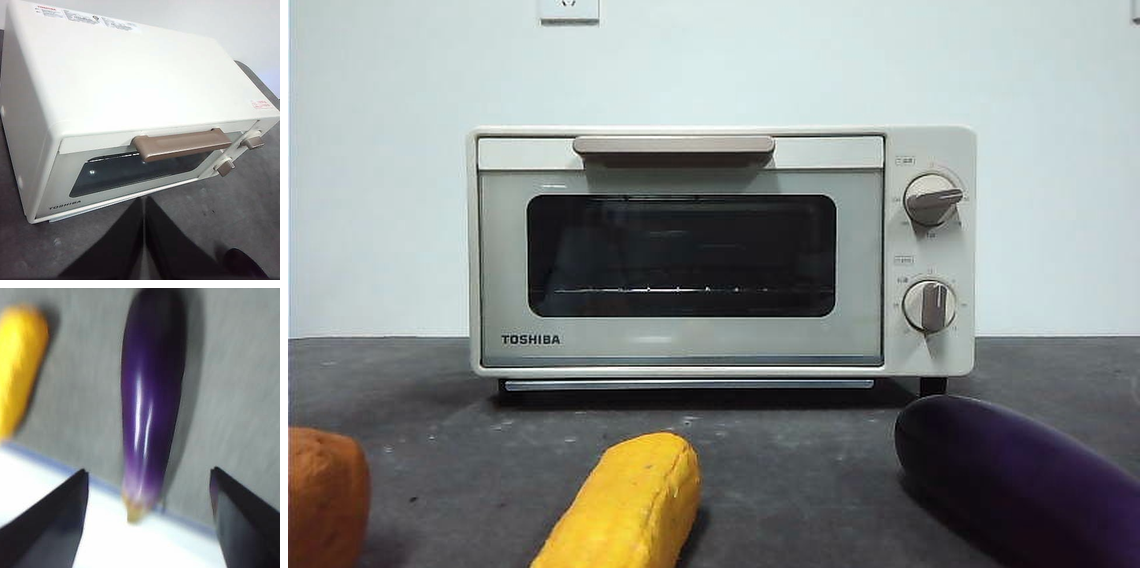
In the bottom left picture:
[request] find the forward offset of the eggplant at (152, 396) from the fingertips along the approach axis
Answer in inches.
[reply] approx. 5.3 in
